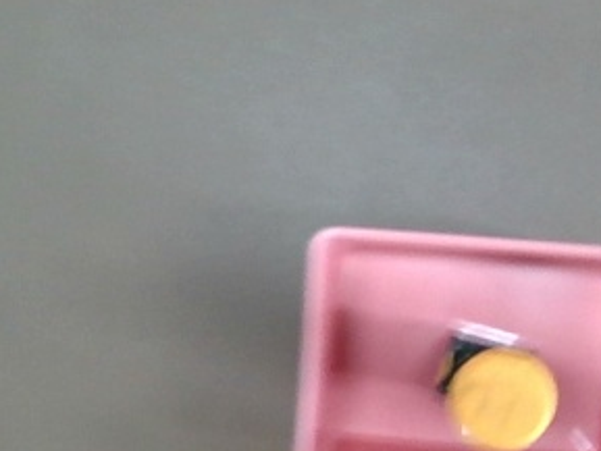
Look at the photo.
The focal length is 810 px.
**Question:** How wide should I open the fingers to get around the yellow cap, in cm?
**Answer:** Somewhere near 4 cm.

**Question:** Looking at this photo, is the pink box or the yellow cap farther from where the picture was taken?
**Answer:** The pink box is more distant.

